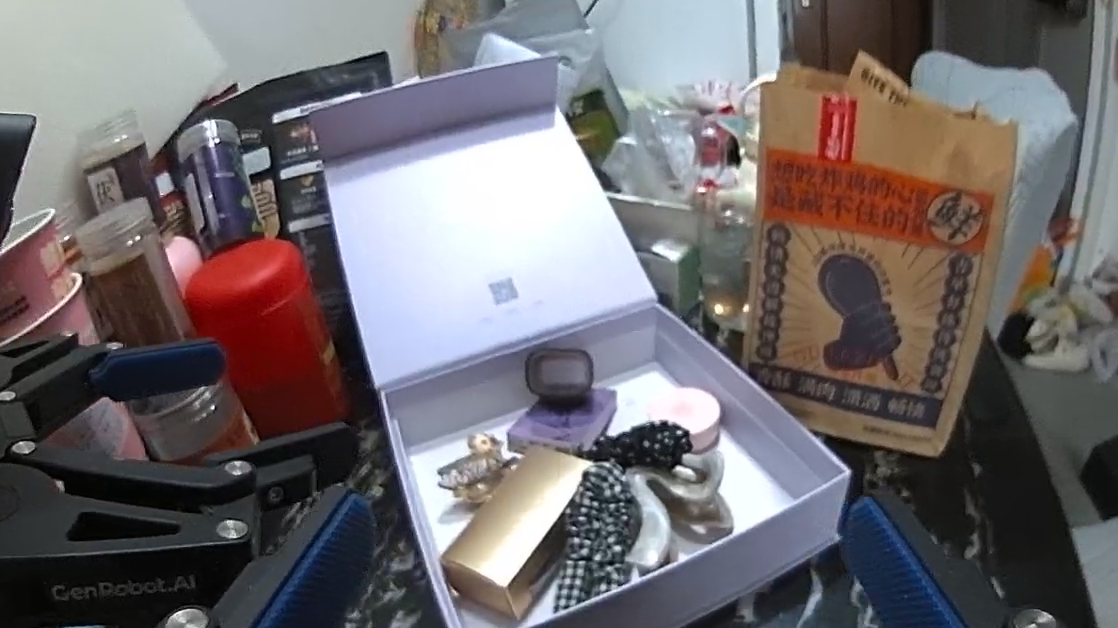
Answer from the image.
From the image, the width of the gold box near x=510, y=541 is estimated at 1.9 in.
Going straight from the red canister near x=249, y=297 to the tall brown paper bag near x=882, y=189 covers 16.2 in.
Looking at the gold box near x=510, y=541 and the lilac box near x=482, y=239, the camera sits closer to the gold box.
